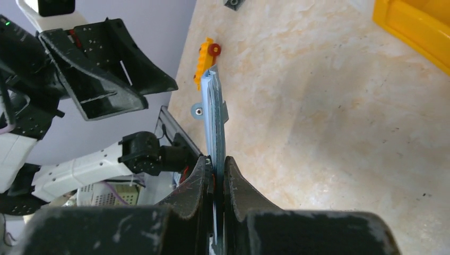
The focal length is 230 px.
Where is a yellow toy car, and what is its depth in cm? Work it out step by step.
Pixel: (210, 50)
Opposite edges: (193, 79), (213, 43)
Size in pixels = √((213 - 193)² + (79 - 43)²) = 41 px
Real size ≈ 9.4 cm
Depth = focal length · real size / size in pixels = 230 · 9.4 / 41 = 52.7 cm
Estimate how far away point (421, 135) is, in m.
0.194
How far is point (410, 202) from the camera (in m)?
0.195
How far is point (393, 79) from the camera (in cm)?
21.8
